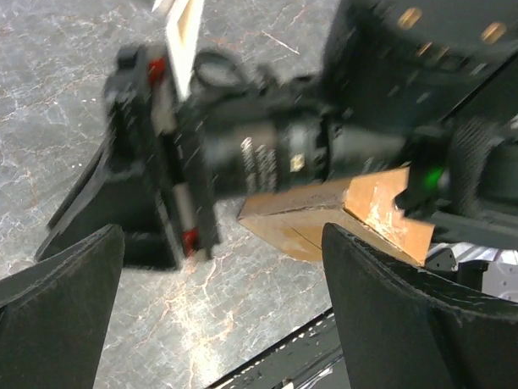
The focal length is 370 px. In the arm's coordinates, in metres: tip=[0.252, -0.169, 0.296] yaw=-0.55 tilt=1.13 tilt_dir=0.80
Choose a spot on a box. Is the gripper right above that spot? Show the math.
Box: at (286, 217)
Spot straight below the gripper: (202, 235)
Offset right in the image ~ 0.163 m
Offset up in the image ~ 0.034 m
Image right, in the arm's axes = (cos(yaw), sin(yaw)) = (cos(-0.55), sin(-0.55)) = (0.853, -0.523)
Image up, in the arm's axes = (-sin(yaw), cos(yaw)) = (0.523, 0.853)
Move = offset right * image right + offset up * image up = 0.163 * (0.853, -0.523) + 0.034 * (0.523, 0.853) = (0.157, -0.056) m
Goal = tip + move = (0.252, -0.169) + (0.157, -0.056) = (0.409, -0.225) m
Distance to move = sqrt(0.157**2 + (-0.056)**2) = 0.167 m
Lined up (within 0.02 m)? 0.167 >= 0.02, so no
